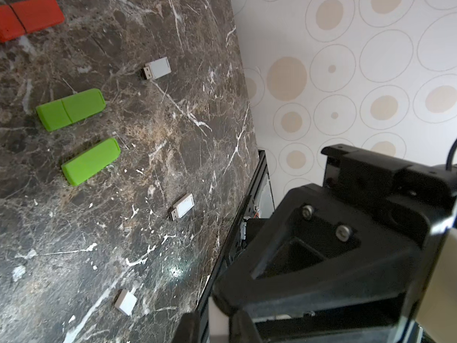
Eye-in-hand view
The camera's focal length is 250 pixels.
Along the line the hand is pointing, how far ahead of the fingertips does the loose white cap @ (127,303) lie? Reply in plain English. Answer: The fingertips would come level with the loose white cap @ (127,303) after a forward move of 10.5 centimetres.
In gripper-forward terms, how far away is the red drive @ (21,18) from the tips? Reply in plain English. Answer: The approach-axis offset between the TCP and the red drive @ (21,18) is 13.6 centimetres.
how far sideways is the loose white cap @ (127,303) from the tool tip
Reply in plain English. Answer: Lining my fingers up with the loose white cap @ (127,303) takes a sideways move of 8.4 centimetres to the left.
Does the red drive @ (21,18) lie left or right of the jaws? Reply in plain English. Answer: In the photo, the red drive @ (21,18) is found to the left of the gripper.
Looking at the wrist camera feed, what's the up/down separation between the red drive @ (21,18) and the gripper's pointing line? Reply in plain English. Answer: The TCP, moving up or down in the tool frame to center on the red drive @ (21,18), needs to go 10.4 centimetres up.
